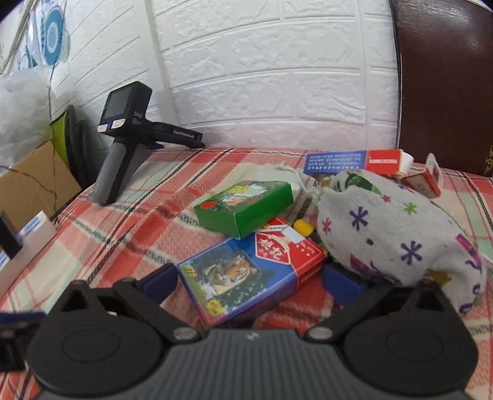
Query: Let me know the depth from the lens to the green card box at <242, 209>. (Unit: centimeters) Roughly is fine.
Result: 16
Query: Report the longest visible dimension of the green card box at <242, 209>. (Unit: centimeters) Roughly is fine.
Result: 7
